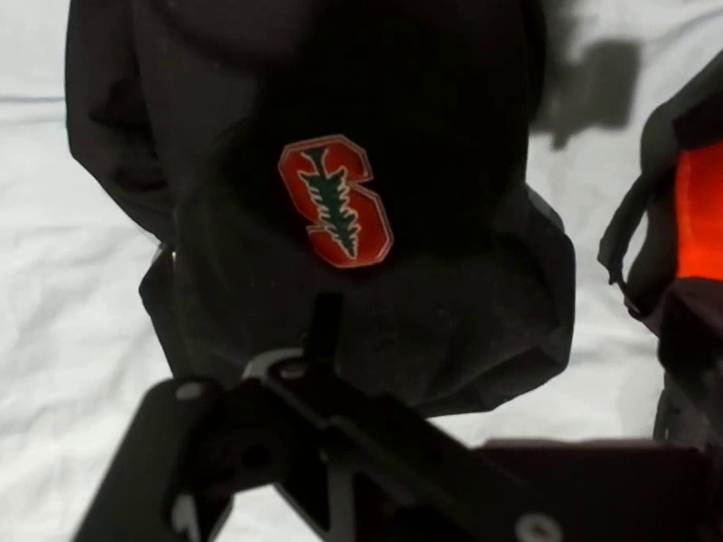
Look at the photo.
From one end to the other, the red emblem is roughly fifty millimetres.
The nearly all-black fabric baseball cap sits two hundred nine millimetres from the camera.
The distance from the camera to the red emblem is two hundred thirteen millimetres.
